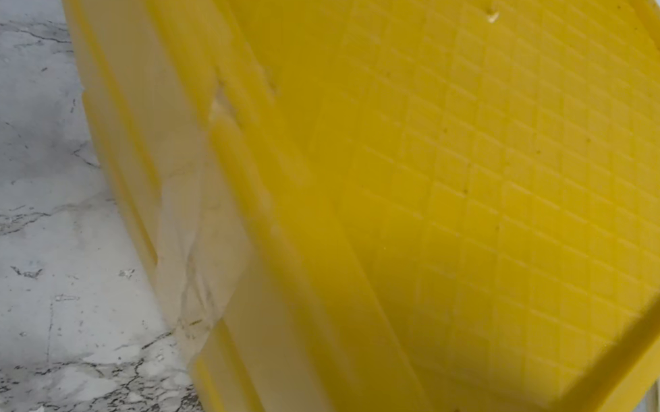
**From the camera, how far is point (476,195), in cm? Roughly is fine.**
10 centimeters.

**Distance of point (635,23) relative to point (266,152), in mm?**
145 millimeters.

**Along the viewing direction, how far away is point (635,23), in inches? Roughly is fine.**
6 inches.

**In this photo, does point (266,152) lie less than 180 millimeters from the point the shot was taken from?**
Yes.

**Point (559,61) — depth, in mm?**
130 millimeters.

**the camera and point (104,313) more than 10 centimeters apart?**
Yes.

